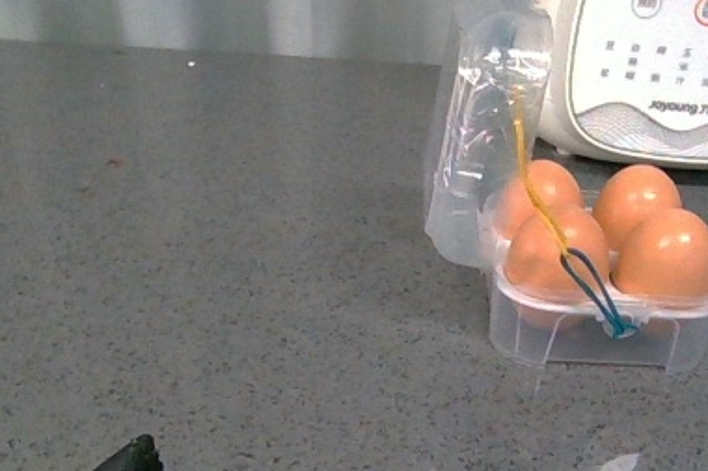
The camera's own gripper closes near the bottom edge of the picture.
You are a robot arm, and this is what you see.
- sideways move to the egg at pixel [666, 265]: 0.10 m right
- the egg at pixel [666, 265] along-axis offset from the fingertips: 0.19 m
